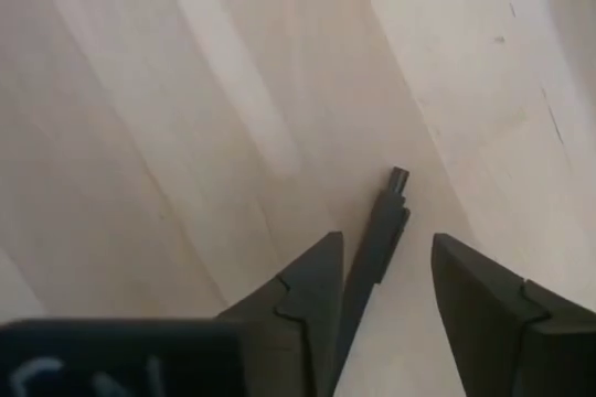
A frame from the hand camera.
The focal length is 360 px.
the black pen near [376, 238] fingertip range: 2.3cm
